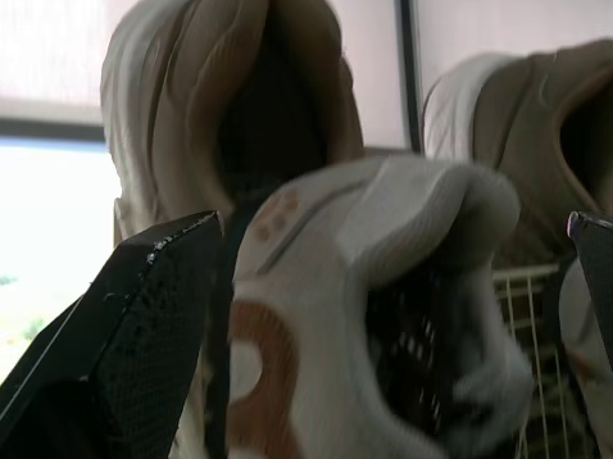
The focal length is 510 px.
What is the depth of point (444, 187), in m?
0.096
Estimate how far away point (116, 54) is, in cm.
18.3
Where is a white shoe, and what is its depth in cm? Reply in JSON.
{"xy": [377, 245], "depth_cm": 9.1}
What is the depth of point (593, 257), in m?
0.098
